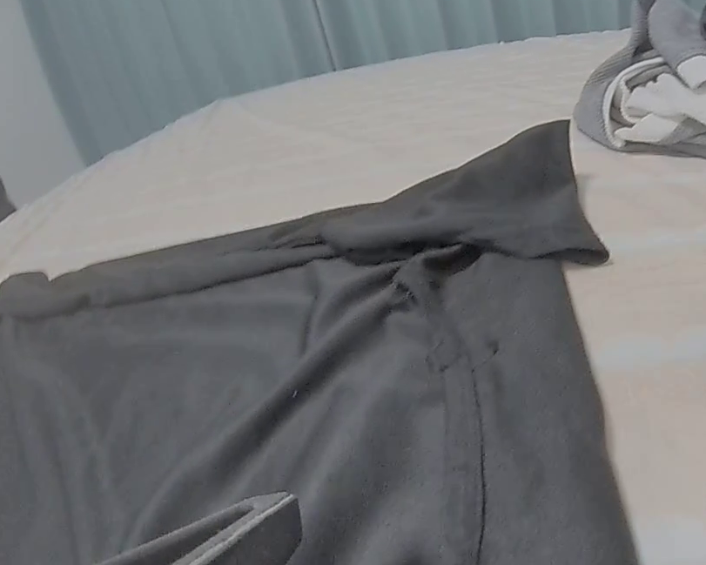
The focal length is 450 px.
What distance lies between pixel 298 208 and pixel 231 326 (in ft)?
0.504

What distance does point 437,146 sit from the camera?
408mm

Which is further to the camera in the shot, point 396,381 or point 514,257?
point 514,257

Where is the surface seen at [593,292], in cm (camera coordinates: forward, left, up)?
(18.1, -10.6, -0.5)

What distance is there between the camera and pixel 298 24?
1.524m

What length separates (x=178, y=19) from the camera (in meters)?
1.678

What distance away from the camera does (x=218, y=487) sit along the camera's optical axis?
16.4cm

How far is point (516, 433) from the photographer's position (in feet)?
0.452

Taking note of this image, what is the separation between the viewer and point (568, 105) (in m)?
0.414

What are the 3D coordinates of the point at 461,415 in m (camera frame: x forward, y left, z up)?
(0.152, -0.037, -0.047)

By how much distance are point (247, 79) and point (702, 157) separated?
5.833ft

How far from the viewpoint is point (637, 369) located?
0.140 meters

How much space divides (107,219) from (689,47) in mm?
651

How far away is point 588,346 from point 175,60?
2077 millimetres

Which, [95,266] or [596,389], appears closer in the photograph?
[596,389]

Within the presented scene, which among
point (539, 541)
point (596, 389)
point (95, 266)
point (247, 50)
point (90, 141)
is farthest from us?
point (90, 141)

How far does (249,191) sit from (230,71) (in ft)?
5.015

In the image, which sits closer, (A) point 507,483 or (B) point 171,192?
(A) point 507,483

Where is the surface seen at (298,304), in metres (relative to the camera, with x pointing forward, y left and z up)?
(0.245, 0.029, -0.011)

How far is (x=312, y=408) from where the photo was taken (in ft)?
0.587

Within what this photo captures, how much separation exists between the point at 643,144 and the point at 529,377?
0.252m

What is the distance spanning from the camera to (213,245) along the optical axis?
1.167ft

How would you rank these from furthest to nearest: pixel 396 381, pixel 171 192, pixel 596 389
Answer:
pixel 171 192, pixel 396 381, pixel 596 389
